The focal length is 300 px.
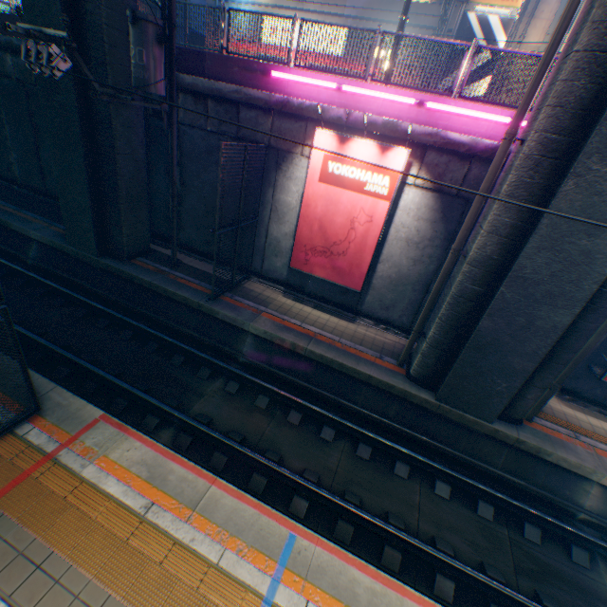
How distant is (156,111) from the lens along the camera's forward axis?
1096 centimetres

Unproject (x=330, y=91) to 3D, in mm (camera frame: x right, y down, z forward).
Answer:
(801, -6280, 8992)

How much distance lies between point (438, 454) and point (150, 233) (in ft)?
41.9

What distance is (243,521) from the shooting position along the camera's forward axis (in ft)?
16.4

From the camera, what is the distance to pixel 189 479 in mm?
5367

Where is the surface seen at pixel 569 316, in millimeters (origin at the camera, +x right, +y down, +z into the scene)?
(5592, 269, 6379)

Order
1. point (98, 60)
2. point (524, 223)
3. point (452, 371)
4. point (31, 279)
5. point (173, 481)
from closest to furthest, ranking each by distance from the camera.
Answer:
point (173, 481) → point (524, 223) → point (452, 371) → point (98, 60) → point (31, 279)

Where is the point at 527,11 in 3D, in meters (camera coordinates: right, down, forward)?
(13.40, -17.42, 18.12)

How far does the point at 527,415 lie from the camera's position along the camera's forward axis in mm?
8398

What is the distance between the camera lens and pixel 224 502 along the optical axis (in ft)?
17.0

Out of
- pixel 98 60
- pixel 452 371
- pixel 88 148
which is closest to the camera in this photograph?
pixel 452 371

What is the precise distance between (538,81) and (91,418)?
10.8m

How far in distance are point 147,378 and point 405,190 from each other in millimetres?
9248

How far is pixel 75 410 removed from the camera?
19.8ft

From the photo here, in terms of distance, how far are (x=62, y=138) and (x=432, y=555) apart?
14.9 meters

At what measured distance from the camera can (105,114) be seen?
914 cm

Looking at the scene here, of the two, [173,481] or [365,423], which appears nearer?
[173,481]

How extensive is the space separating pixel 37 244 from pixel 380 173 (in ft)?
44.4

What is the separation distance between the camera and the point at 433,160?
27.6ft

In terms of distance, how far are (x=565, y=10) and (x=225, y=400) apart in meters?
10.8

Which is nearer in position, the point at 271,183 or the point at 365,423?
the point at 365,423

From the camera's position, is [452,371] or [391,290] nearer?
[452,371]

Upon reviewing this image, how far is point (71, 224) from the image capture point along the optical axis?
11086 mm
